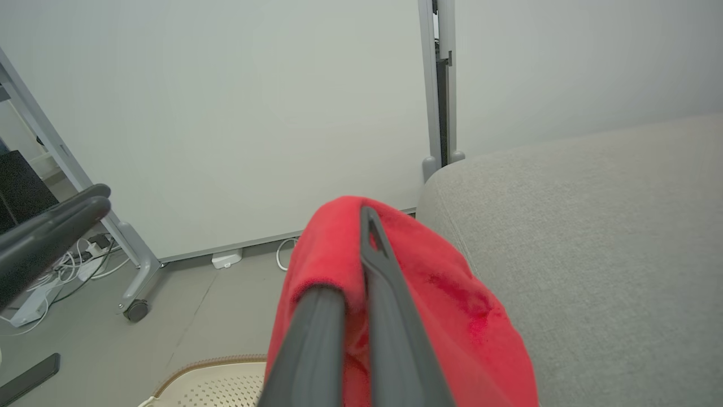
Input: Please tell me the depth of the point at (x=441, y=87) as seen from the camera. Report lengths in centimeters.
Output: 68 centimeters
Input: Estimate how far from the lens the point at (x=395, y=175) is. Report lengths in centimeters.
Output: 79 centimeters
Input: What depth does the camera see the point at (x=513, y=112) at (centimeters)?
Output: 71 centimeters
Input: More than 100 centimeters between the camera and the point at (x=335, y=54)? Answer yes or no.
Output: no
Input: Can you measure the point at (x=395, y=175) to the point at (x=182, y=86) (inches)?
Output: 23 inches
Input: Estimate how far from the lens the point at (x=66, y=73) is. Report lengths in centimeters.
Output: 60 centimeters
